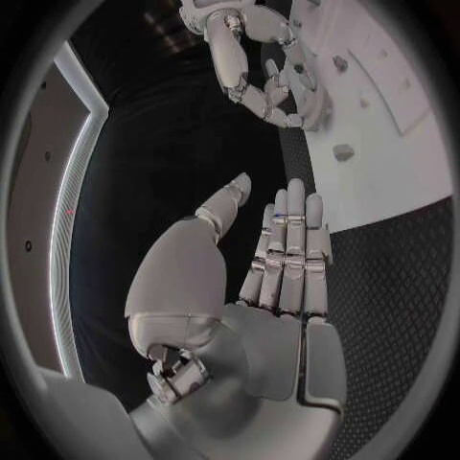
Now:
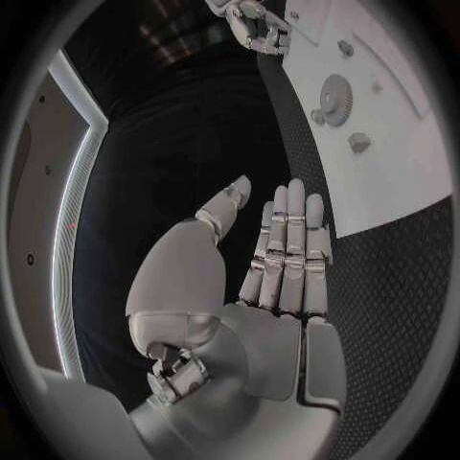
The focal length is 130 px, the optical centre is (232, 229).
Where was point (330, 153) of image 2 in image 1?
[319, 158]
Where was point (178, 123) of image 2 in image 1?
[180, 114]
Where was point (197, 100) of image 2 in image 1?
[199, 92]
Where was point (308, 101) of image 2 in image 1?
[303, 107]
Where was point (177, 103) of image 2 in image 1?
[179, 95]
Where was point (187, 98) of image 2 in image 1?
[189, 89]
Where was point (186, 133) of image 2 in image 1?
[187, 125]
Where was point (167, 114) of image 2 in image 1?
[168, 105]
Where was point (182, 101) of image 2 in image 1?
[184, 92]
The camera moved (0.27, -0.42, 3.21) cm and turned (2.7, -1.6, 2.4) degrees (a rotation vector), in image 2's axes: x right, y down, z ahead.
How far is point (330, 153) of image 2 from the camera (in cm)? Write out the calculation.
Match in image 1: (319, 158)
Lens distortion: too large to triangulate
Depth by eye ≈ 15.6 cm
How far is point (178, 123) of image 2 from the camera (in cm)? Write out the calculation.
Match in image 1: (180, 114)
Lens distortion: too large to triangulate
Depth by eye ≈ 88.4 cm
